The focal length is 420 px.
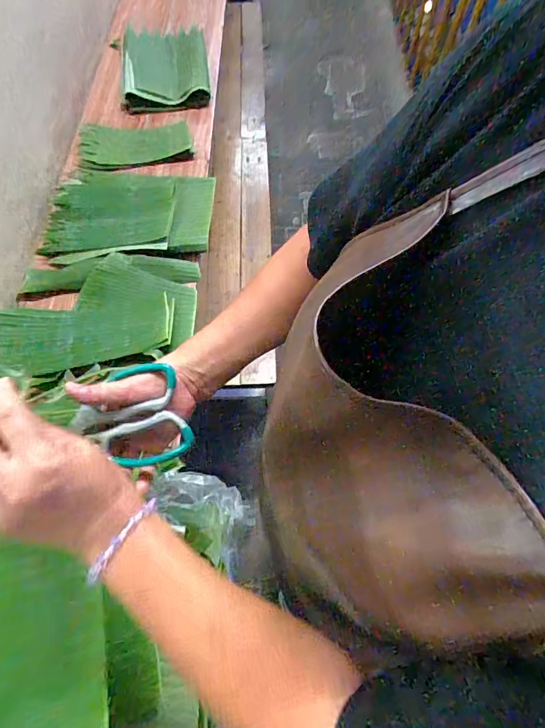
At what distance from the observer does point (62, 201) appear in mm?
818

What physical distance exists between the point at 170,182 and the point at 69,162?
20.9cm

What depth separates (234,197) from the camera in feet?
4.108

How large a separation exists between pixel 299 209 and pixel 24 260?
1351 mm

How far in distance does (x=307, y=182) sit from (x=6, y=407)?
2.092 metres

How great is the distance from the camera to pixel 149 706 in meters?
0.415

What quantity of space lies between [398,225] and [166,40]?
3.852 ft

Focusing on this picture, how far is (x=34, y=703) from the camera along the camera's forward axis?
35.6 cm

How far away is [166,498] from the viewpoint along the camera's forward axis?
0.510 metres

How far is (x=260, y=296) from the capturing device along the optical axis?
446 millimetres

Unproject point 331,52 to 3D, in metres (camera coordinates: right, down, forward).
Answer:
(0.337, -1.778, 2.382)

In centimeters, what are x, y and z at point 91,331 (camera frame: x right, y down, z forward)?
(-30.6, -5.5, 70.6)

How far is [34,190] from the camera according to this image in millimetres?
832

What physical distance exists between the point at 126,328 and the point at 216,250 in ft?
1.713

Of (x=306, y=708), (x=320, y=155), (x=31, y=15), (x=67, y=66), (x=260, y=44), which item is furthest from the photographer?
(x=320, y=155)

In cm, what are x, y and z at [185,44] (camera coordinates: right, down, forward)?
(-23.5, -86.3, 112.7)

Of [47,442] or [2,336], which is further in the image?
[2,336]

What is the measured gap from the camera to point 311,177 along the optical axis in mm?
2071

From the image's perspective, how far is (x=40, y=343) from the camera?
2.222ft

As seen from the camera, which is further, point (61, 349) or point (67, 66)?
point (67, 66)

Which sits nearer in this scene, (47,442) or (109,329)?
(47,442)

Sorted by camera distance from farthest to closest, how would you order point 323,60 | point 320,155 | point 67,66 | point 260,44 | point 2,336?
point 323,60 → point 320,155 → point 260,44 → point 67,66 → point 2,336

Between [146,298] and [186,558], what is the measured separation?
0.524 meters
